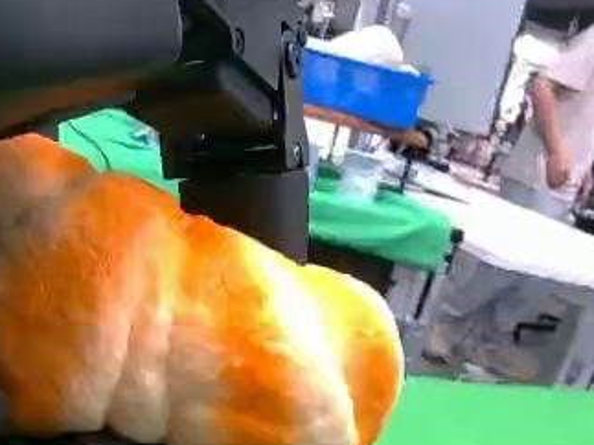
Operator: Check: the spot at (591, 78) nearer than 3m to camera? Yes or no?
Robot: Yes
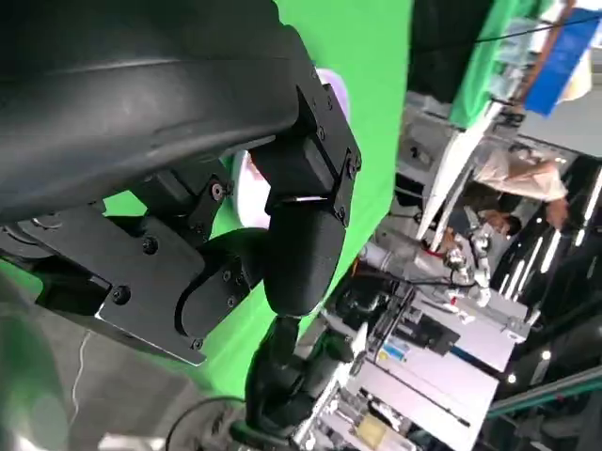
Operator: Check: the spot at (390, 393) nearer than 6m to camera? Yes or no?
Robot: Yes
